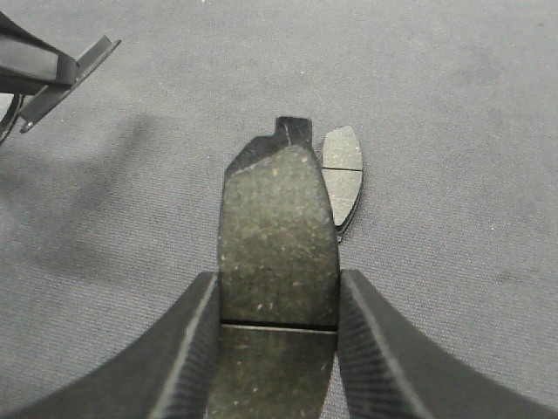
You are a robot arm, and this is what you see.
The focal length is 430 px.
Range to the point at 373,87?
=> 41.2 cm
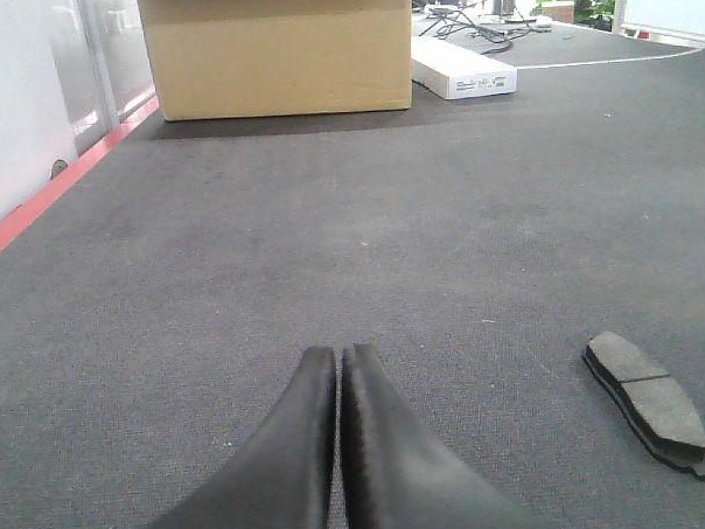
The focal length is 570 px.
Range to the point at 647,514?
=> 28.7 cm
